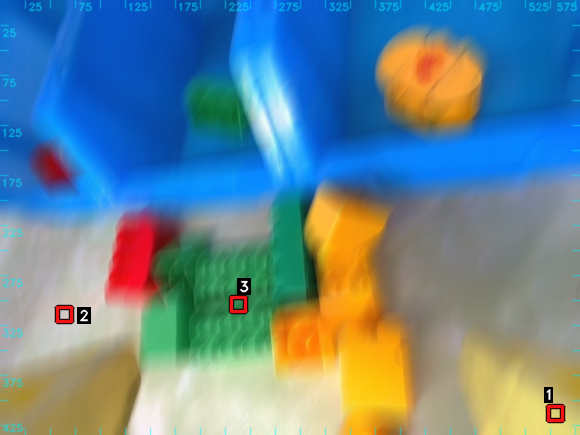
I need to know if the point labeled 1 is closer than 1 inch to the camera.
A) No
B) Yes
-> A
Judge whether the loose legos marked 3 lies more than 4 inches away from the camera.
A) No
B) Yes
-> B
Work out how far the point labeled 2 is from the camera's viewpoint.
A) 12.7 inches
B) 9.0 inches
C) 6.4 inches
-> A
